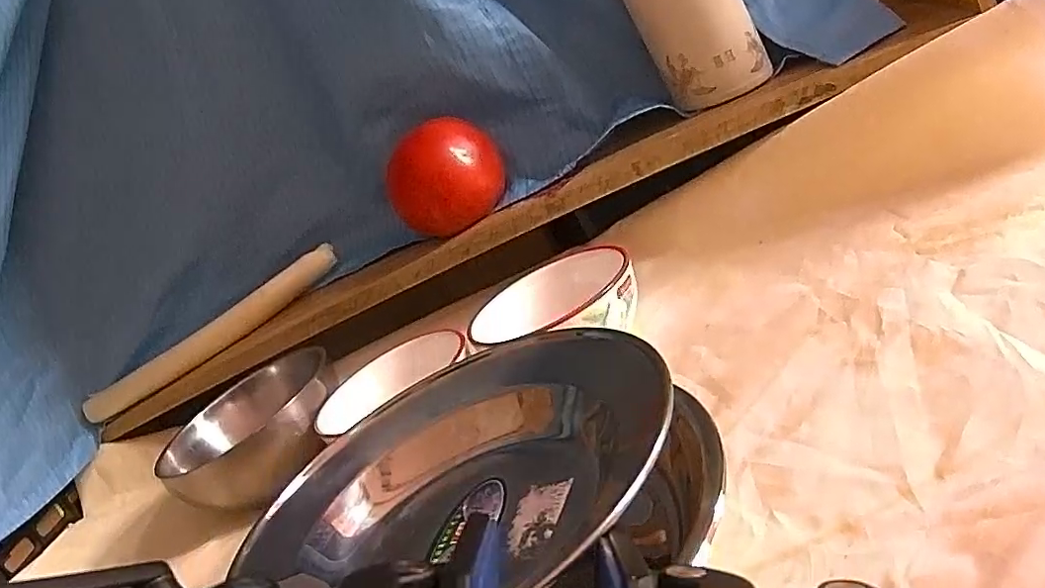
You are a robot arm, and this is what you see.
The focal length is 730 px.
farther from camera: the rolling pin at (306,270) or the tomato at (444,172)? The rolling pin
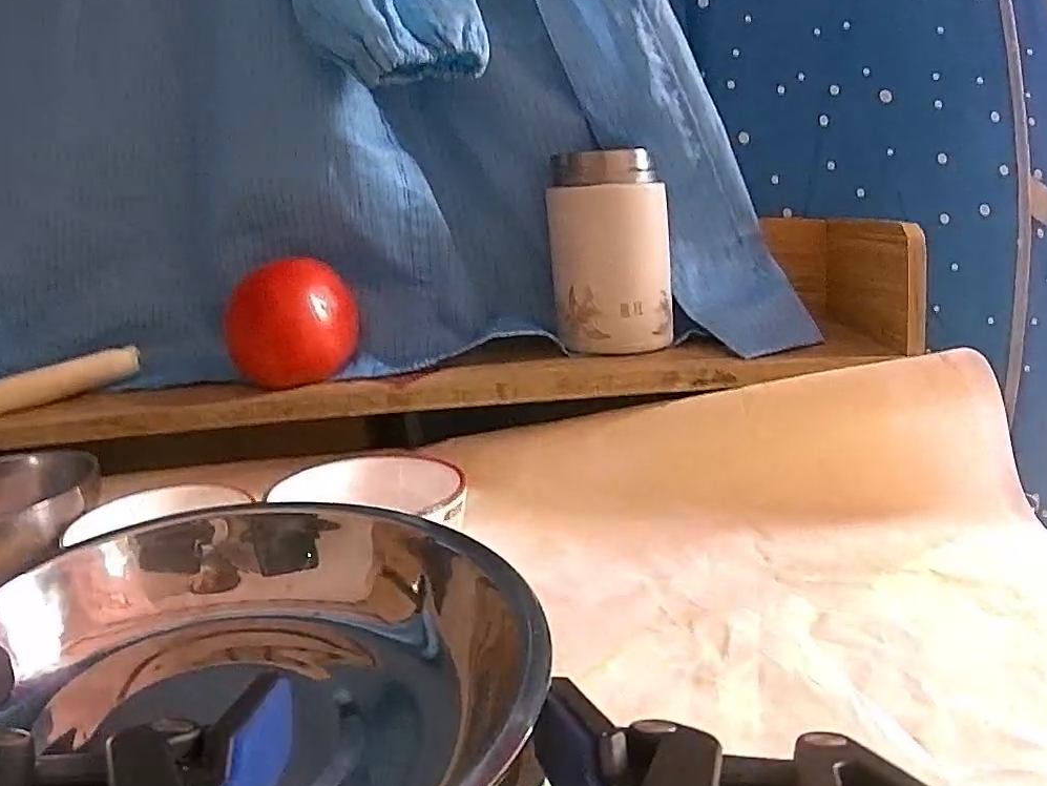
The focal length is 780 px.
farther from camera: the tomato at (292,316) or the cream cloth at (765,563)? The tomato
